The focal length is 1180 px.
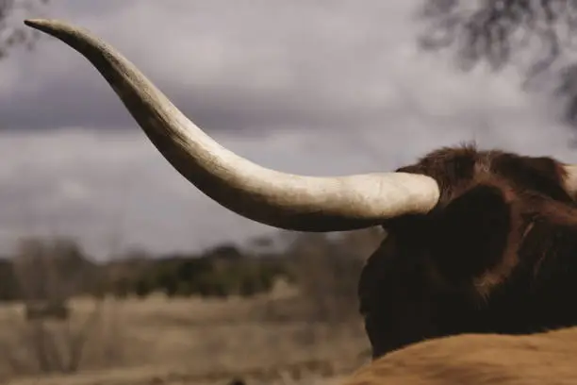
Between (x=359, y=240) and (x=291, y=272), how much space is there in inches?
429

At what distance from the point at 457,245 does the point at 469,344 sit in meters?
1.28

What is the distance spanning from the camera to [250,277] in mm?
46250

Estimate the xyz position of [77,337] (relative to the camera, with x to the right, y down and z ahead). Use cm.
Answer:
(-402, 276, 2241)

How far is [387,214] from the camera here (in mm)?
3309

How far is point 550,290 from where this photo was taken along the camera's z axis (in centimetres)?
340

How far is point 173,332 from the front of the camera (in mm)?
30469

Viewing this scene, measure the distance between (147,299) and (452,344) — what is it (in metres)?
36.8

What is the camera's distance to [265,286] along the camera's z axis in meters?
45.1

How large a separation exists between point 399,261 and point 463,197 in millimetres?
334

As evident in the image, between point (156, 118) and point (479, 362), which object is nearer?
point (479, 362)

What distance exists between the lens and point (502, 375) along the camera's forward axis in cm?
208

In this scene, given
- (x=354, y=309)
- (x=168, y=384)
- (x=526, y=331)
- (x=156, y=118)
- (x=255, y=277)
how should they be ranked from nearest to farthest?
1. (x=156, y=118)
2. (x=526, y=331)
3. (x=168, y=384)
4. (x=354, y=309)
5. (x=255, y=277)

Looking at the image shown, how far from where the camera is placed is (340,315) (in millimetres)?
31438

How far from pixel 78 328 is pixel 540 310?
67.5 feet

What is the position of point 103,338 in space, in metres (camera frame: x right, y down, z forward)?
(-3.70, 2.91, 23.45)

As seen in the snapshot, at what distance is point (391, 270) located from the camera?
3752mm

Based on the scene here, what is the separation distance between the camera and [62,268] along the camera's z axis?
25.7 m

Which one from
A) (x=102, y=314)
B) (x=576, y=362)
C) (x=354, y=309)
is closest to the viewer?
(x=576, y=362)

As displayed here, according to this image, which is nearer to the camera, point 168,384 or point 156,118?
point 156,118

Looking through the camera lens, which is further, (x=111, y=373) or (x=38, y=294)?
(x=38, y=294)

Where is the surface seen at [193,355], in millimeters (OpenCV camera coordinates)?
(-2075, 3561, 25734)

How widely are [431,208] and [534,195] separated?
1.11 feet
